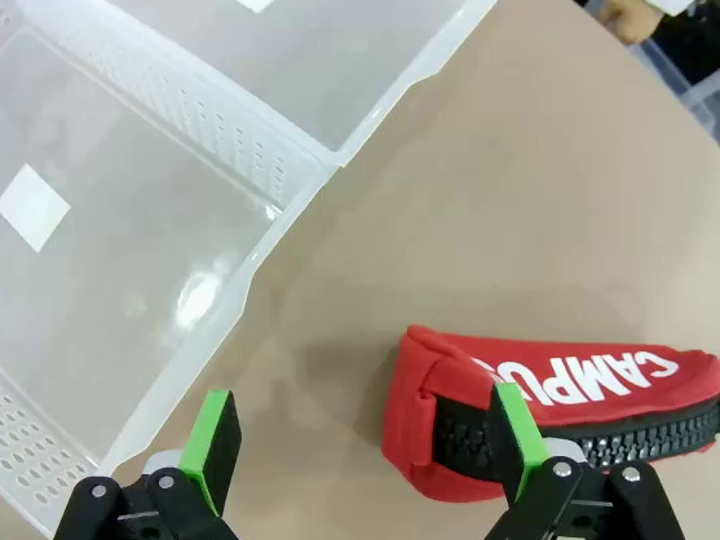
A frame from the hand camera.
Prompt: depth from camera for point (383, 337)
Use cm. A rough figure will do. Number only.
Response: 27

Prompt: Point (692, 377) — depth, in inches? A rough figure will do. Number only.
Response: 8

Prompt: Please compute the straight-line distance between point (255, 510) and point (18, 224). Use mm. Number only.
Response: 225

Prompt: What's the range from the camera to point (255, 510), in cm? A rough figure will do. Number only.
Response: 24

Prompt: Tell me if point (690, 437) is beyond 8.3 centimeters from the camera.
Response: Yes

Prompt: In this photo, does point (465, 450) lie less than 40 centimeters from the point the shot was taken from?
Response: Yes

